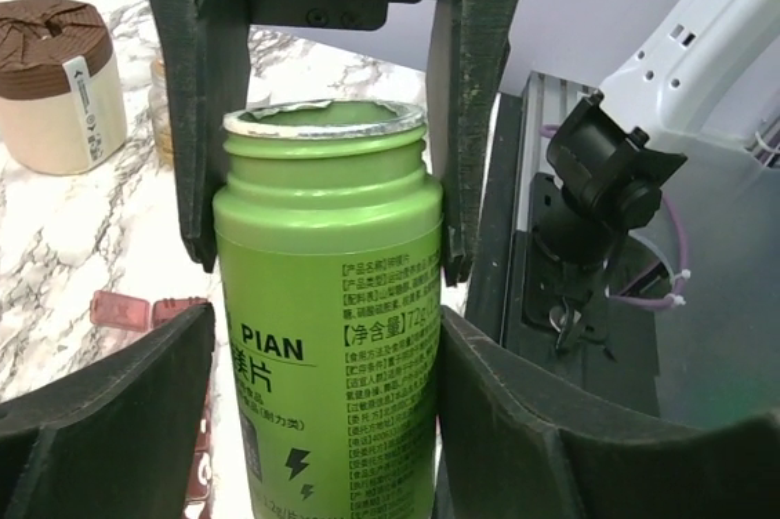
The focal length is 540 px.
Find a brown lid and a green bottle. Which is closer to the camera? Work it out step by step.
Brown lid: at (17, 44), depth ≈ 41.3 cm
Green bottle: at (327, 207), depth ≈ 9.5 cm
Depths: 9.5 < 41.3
Closer to the camera: green bottle
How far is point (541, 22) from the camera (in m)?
0.660
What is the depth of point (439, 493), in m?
0.354
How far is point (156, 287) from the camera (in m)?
0.422
